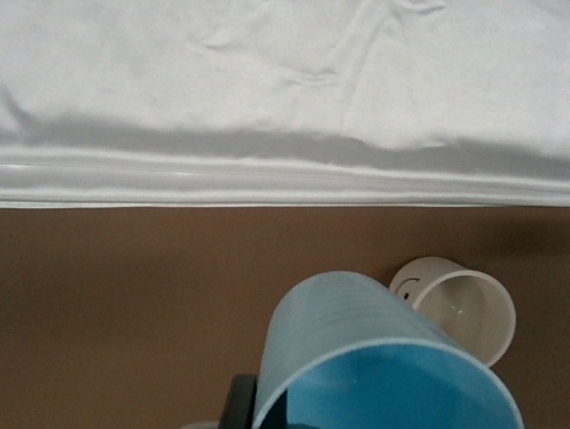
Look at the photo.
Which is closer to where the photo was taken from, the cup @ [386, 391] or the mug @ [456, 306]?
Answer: the cup
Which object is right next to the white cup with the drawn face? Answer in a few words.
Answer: the blue cup
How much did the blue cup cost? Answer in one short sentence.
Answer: The photo can't tell us what the blue cup cost.
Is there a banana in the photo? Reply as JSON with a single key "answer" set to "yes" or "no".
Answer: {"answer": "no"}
